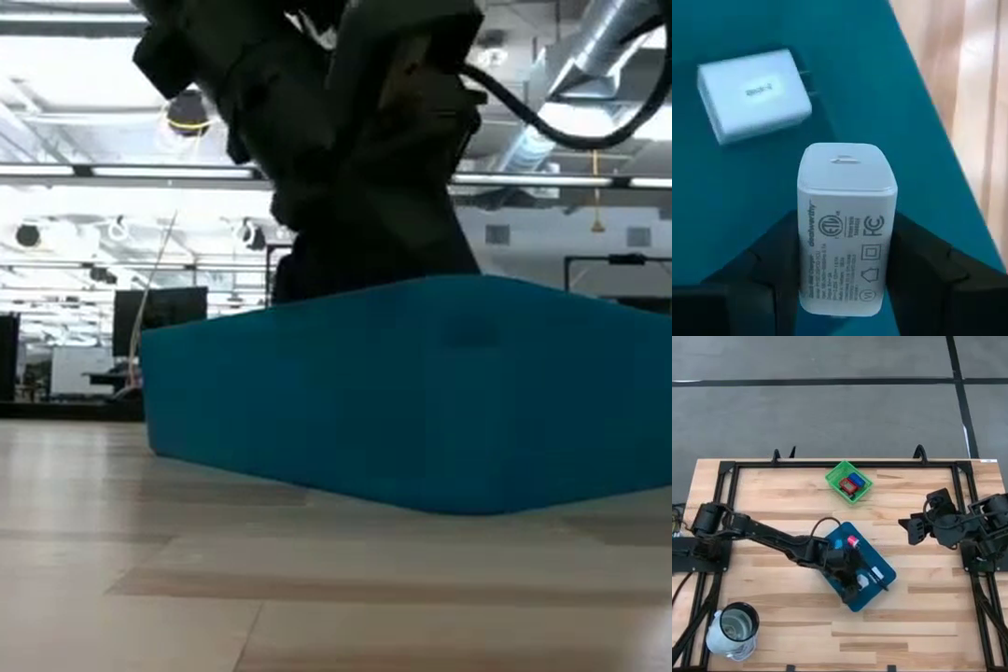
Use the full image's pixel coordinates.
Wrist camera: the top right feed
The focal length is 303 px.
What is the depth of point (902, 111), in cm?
13.5
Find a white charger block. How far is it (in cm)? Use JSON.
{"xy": [846, 224], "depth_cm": 7.8}
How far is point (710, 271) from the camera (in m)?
0.145
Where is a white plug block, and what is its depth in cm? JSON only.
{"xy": [754, 96], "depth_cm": 14.4}
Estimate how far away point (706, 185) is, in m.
0.152
